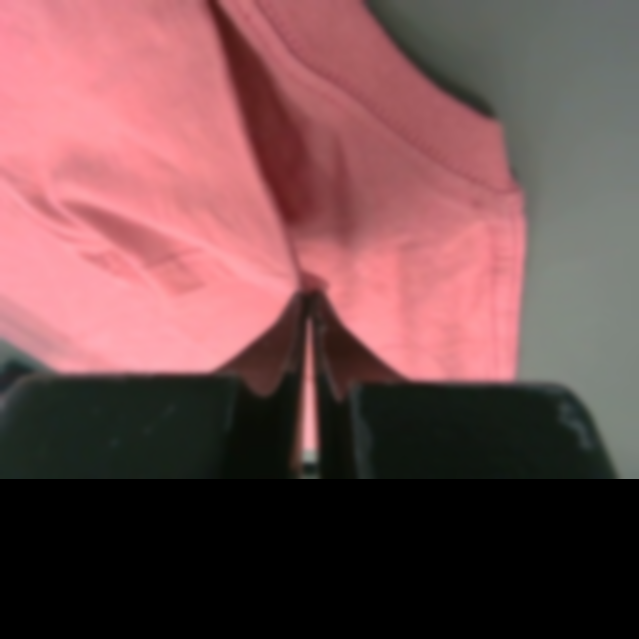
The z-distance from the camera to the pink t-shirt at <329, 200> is 152 millimetres.
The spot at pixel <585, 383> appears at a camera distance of 182 millimetres.
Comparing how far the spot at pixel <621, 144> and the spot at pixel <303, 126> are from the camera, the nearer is the spot at pixel <621, 144>.
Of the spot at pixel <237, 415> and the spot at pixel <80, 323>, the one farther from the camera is the spot at pixel <80, 323>.
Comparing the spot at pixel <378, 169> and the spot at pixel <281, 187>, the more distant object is the spot at pixel <281, 187>.
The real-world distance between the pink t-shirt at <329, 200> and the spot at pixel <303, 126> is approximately 31 millimetres.
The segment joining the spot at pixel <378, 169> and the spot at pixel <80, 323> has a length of 360 millimetres.
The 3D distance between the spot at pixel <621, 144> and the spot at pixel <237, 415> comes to 122 millimetres.
